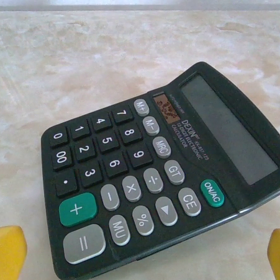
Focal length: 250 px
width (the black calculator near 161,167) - 0.148 m
